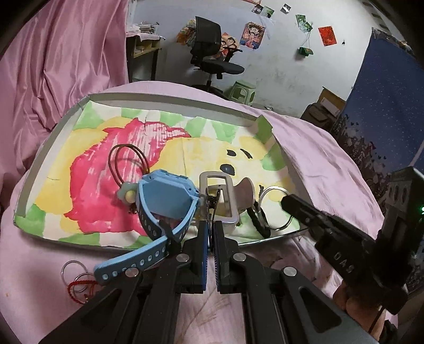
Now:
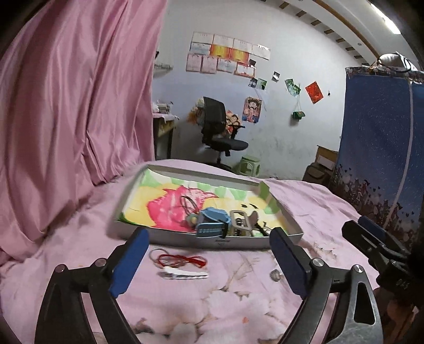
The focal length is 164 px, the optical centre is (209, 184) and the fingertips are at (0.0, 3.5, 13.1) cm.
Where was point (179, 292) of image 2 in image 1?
out of view
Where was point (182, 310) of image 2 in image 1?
out of view
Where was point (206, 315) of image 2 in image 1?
out of view
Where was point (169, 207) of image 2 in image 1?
[103, 164]
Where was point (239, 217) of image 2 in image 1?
[216, 188]
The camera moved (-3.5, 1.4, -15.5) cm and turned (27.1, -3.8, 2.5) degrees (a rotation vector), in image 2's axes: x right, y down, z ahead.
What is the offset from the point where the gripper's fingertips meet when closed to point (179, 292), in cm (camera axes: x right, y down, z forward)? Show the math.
In image 1: out of view, so can't triangulate
Depth: about 14.6 cm
Right of the camera: about -3.2 cm
Down from the camera: about 11.6 cm
From the fingertips = (right, down, depth) - fingertips = (-3.2, 11.6, 14.6) - (0.0, 3.5, 13.1) = (-3.2, 8.1, 1.5) cm
Is that point where the fingertips would close? no
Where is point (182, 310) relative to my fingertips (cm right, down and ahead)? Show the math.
In image 1: out of view, so can't triangulate
Depth: about 12.1 cm
Right of the camera: about -2.6 cm
Down from the camera: about 12.1 cm
From the fingertips = (right, down, depth) - fingertips = (-2.6, 12.1, 12.1) - (0.0, 3.5, 13.1) = (-2.6, 8.6, -1.0) cm
Is that point where the fingertips would close? no
